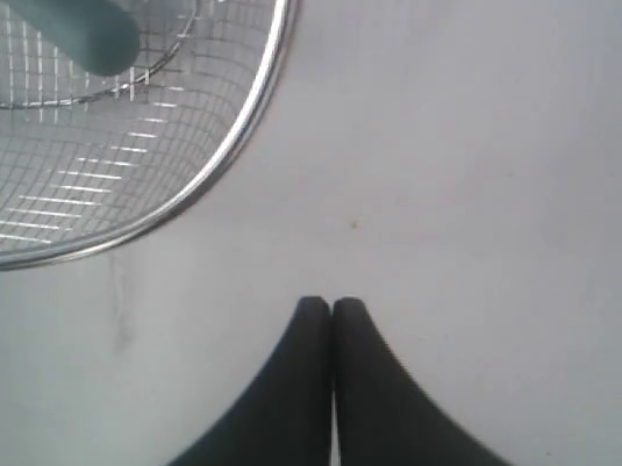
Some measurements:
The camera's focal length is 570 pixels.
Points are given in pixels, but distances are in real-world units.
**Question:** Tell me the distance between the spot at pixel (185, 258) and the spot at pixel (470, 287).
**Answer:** 12.2 cm

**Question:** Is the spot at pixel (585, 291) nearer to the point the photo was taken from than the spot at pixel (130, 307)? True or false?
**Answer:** true

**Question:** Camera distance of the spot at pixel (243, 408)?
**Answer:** 8.0 cm

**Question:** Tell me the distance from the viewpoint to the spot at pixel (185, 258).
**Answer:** 25.5 cm

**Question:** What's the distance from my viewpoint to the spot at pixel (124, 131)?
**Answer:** 23.0 cm

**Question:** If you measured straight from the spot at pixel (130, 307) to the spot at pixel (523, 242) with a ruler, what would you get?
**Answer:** 17.6 cm

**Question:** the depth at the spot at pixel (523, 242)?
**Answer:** 21.8 cm

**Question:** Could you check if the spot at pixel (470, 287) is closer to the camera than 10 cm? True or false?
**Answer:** false

